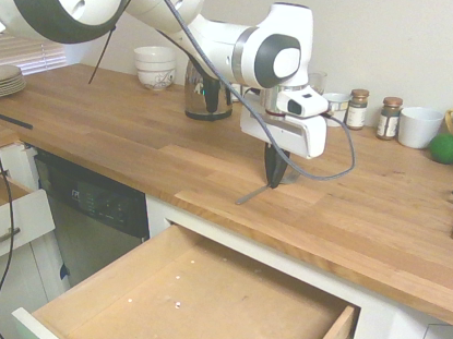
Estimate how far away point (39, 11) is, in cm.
34.5
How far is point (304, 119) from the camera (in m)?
0.75
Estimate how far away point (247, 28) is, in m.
0.68
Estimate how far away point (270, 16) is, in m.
0.69
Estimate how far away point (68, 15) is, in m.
0.35
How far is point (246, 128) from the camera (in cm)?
89.1
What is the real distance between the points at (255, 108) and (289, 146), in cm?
11.0
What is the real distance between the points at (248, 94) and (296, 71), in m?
0.18
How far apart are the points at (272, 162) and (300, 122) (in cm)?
13.2
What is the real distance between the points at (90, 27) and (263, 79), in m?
0.37
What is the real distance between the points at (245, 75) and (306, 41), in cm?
13.3
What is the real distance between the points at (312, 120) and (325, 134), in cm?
4.2
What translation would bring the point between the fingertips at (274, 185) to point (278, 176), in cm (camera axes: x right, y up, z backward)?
0.4, 1.8, 2.8
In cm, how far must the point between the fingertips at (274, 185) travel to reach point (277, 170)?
4.7
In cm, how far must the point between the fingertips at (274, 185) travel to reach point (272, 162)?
5.6
